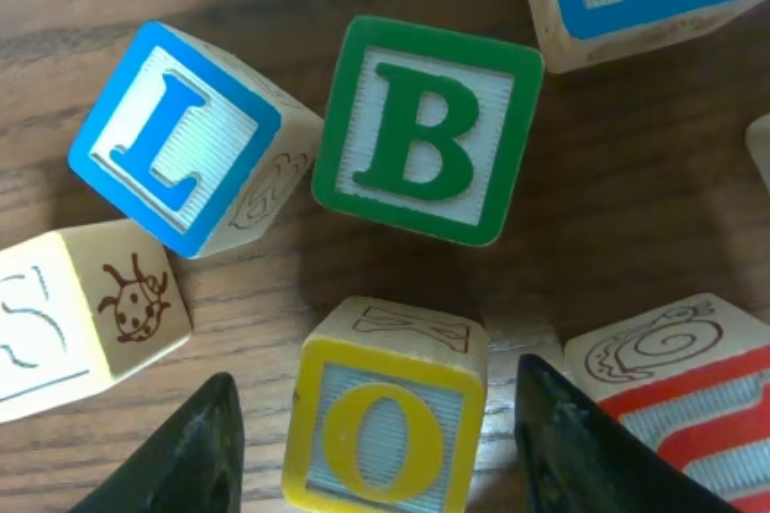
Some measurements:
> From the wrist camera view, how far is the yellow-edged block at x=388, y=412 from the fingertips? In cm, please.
0.6
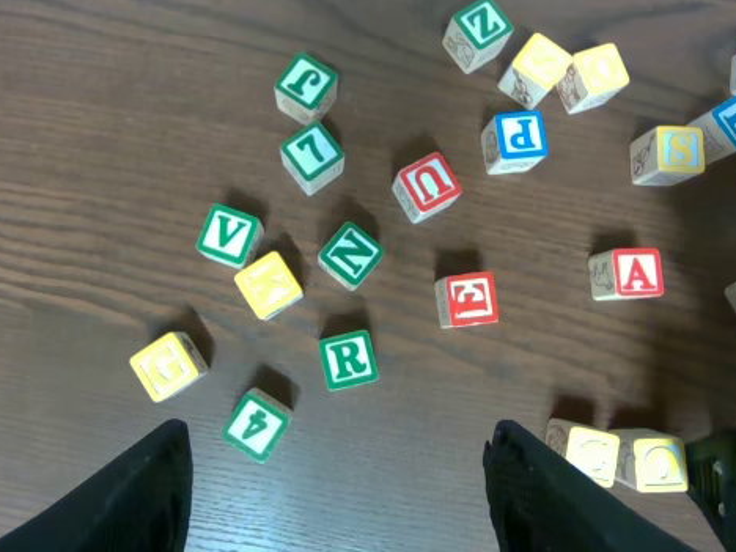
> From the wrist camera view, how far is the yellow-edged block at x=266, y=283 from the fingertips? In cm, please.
21.0
